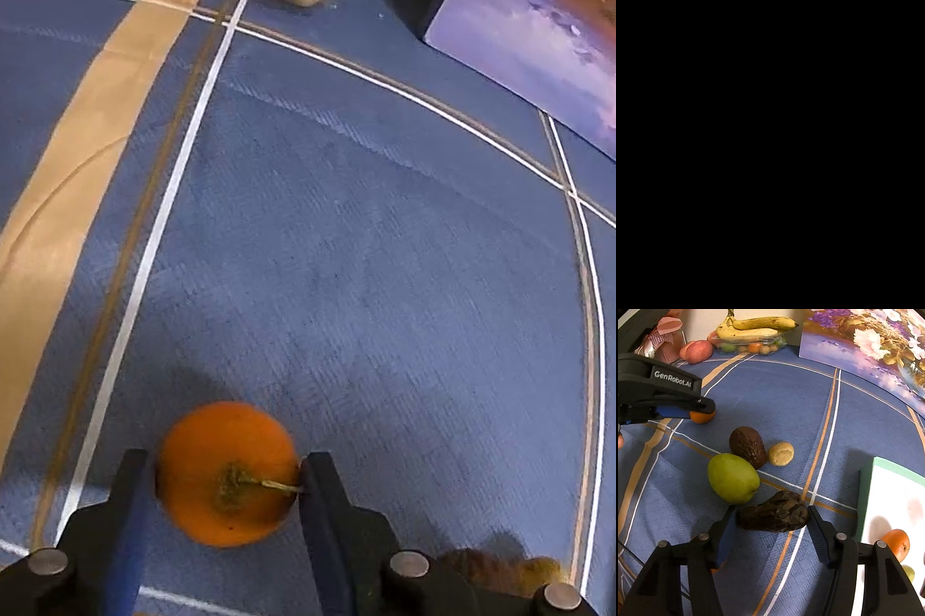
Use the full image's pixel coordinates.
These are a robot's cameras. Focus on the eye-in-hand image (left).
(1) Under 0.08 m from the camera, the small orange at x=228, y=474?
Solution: No
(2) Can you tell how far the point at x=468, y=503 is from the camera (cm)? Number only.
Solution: 16.3
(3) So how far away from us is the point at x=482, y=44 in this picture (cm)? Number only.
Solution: 26.4
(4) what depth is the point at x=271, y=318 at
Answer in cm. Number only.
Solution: 15.8
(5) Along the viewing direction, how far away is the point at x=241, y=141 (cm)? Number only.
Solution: 18.1
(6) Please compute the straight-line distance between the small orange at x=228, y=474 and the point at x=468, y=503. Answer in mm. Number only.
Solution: 97
